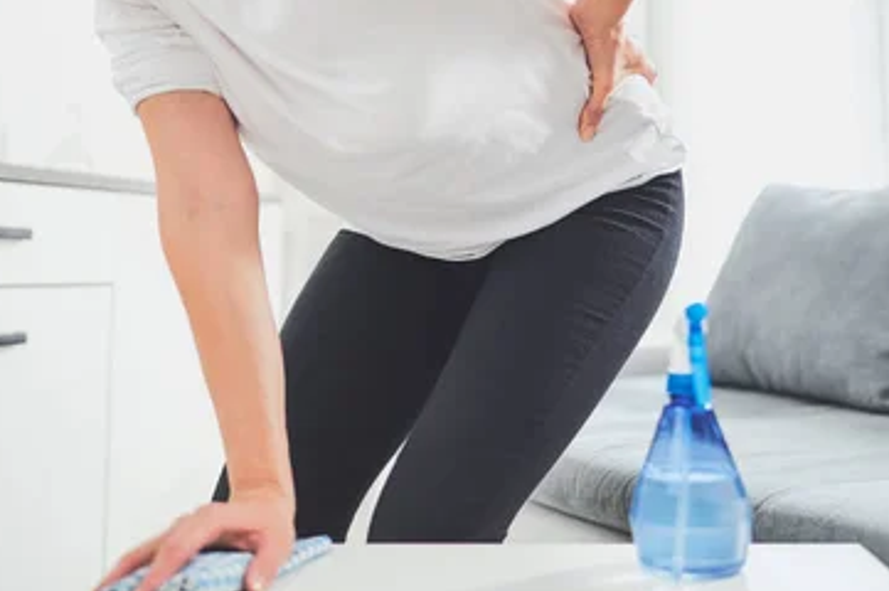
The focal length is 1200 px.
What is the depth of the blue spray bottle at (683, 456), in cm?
83.2
